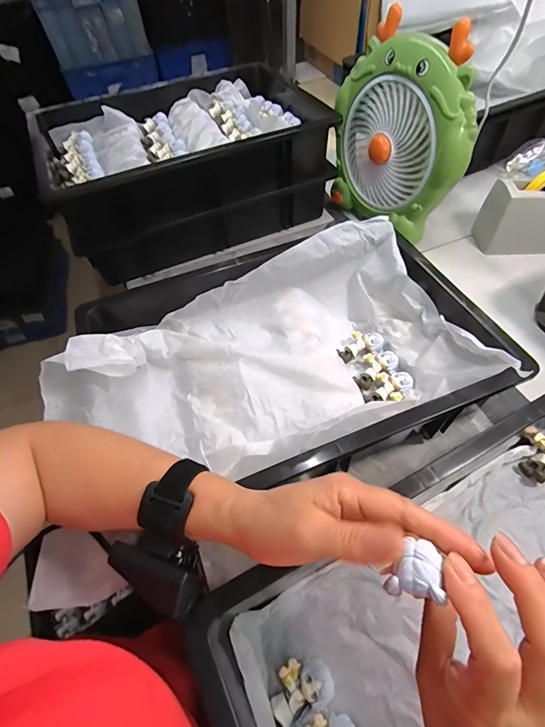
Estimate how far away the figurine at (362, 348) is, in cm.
50.0
